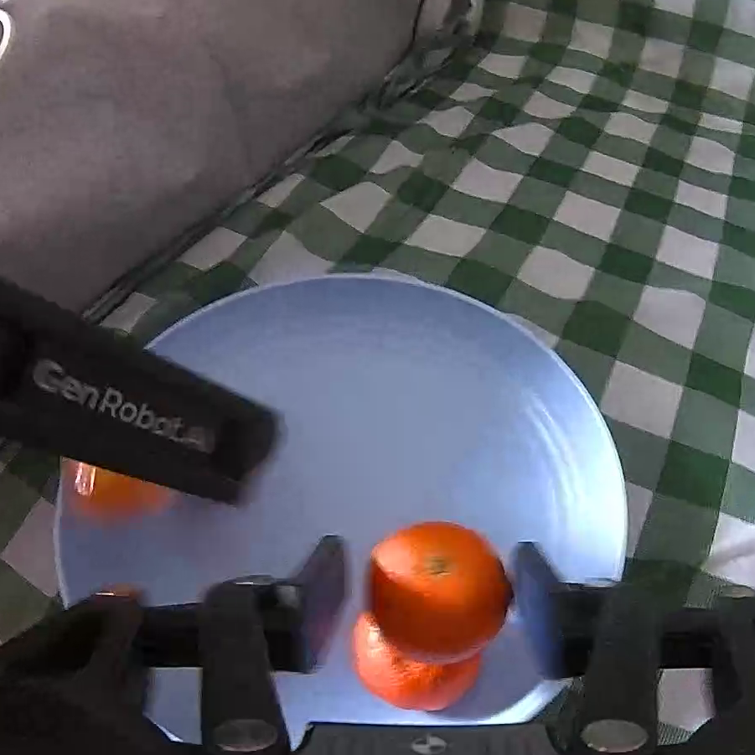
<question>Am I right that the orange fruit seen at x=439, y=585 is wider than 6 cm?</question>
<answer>no</answer>
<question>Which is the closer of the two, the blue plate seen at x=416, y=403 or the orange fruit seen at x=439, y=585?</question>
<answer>That's the orange fruit.</answer>
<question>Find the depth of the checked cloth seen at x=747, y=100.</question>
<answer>I'd say 16.2 in.</answer>
